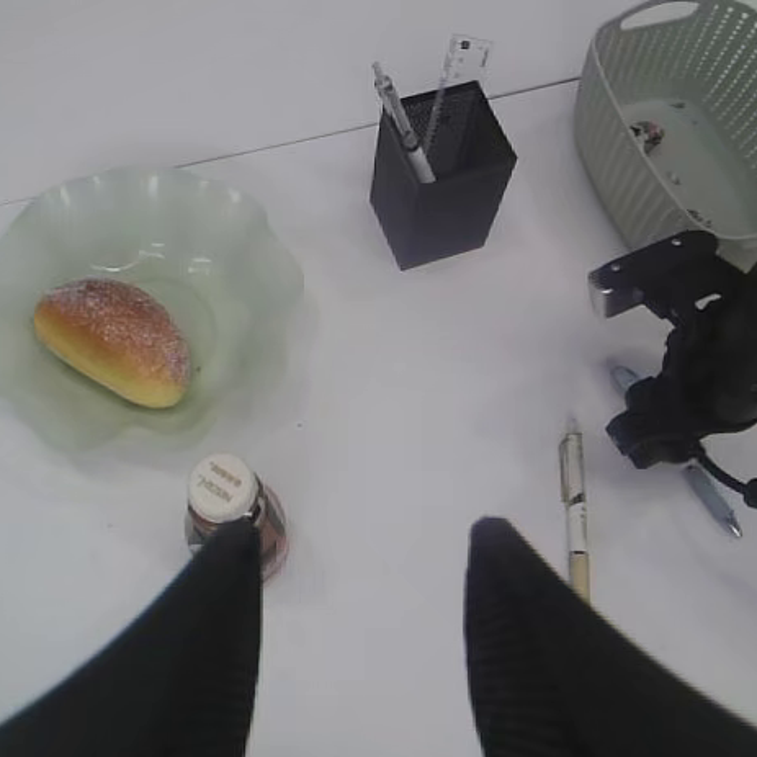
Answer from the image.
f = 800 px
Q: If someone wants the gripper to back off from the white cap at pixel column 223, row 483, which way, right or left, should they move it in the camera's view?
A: right
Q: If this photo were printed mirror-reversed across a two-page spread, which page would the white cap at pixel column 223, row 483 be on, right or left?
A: right
